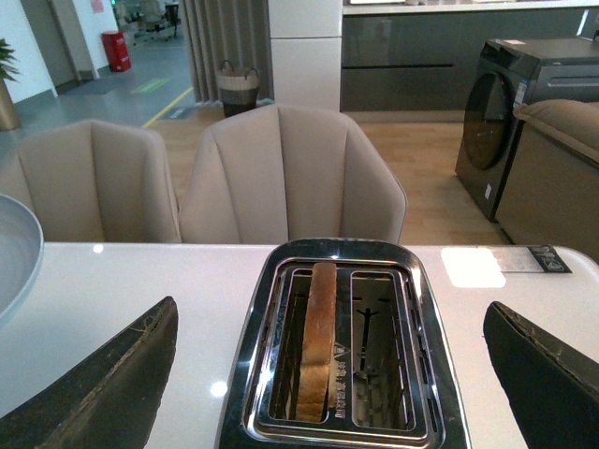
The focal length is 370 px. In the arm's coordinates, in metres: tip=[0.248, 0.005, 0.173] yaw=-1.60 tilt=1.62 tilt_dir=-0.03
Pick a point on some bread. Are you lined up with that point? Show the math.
Bread: pixel (315, 337)
Spot straight below the gripper: below the picture
Error right in the picture: about -0.001 m
Error up in the picture: about 0.102 m
Picture right, in the arm's axes = (cos(yaw), sin(yaw)) = (cos(-1.60), sin(-1.60)) = (-0.029, -1.000)
Picture up, in the arm's axes = (-sin(yaw), cos(yaw)) = (1.000, -0.029)
Move = error right * picture right + error up * picture up = -0.001 * (-0.029, -1.000) + 0.102 * (1.000, -0.029) = (0.102, -0.002) m
Target = tip + move = (0.248, 0.005) + (0.102, -0.002) = (0.350, 0.003) m
Distance to move = sqrt(0.102^2 + (-0.002)^2) = 0.102 m
Lined up (within 0.02 m)? 0.102 >= 0.02, so no
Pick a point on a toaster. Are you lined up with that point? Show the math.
Toaster: pixel (343, 271)
Spot straight below the gripper: below the picture
Error right in the picture: about 0.027 m
Error up in the picture: about 0.207 m
Picture right, in the arm's axes = (cos(yaw), sin(yaw)) = (cos(-1.60), sin(-1.60)) = (-0.029, -1.000)
Picture up, in the arm's axes = (-sin(yaw), cos(yaw)) = (1.000, -0.029)
Move = error right * picture right + error up * picture up = 0.027 * (-0.029, -1.000) + 0.207 * (1.000, -0.029) = (0.206, -0.033) m
Target = tip + move = (0.248, 0.005) + (0.206, -0.033) = (0.454, -0.028) m
Distance to move = sqrt(0.206^2 + (-0.033)^2) = 0.209 m
Lined up (within 0.02 m)? 0.209 >= 0.02, so no
